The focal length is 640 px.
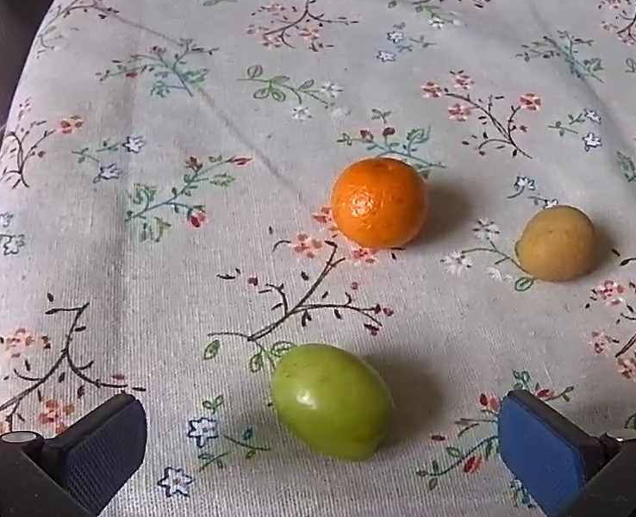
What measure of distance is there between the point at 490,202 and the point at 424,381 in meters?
0.085

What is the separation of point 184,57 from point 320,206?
11.3 cm

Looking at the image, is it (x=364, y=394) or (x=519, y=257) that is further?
(x=519, y=257)

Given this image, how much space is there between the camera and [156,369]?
19.0cm

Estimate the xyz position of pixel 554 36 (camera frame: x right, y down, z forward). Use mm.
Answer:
(130, -122, 323)

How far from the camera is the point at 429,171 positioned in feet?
0.824

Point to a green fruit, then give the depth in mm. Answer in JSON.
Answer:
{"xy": [332, 401], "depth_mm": 164}

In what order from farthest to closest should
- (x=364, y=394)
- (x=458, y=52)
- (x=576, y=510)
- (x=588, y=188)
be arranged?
(x=458, y=52)
(x=588, y=188)
(x=364, y=394)
(x=576, y=510)

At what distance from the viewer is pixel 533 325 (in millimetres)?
209

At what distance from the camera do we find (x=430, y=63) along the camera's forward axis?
0.979 feet

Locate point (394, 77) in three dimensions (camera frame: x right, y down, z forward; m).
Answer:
(0.035, -0.084, 0.289)

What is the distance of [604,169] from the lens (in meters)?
0.255

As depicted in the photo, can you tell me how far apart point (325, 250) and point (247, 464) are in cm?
8.2

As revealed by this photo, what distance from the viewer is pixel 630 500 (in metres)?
0.077

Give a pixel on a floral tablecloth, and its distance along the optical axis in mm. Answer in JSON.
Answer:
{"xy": [237, 65], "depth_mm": 289}

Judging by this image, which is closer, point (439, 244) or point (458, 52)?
point (439, 244)

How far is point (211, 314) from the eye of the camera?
205 millimetres

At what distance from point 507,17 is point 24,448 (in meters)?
0.325

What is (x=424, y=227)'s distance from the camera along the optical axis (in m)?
0.234
